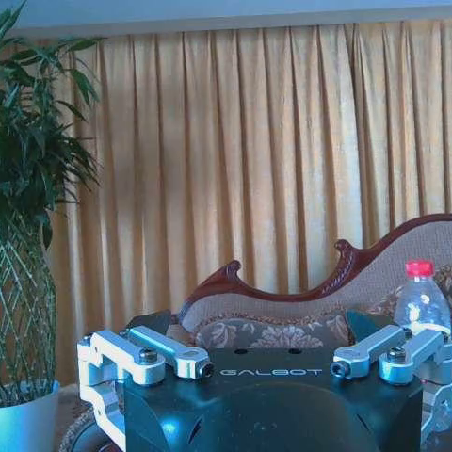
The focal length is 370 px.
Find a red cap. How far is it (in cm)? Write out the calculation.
Location: (422, 267)
Edge pixels: (406, 268), (433, 268)
Size in the image = 433 - 406 = 27 px
Real size ≈ 3.5 cm
Distance = focal length × real size / size in the image = 370 × 3.5 / 27 = 48.0 cm
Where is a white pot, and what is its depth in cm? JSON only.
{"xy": [20, 427], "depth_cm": 161.6}
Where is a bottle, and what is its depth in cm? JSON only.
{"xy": [422, 306], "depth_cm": 45.8}
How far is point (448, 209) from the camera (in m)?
2.41
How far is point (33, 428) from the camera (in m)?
1.65
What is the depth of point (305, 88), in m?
2.39
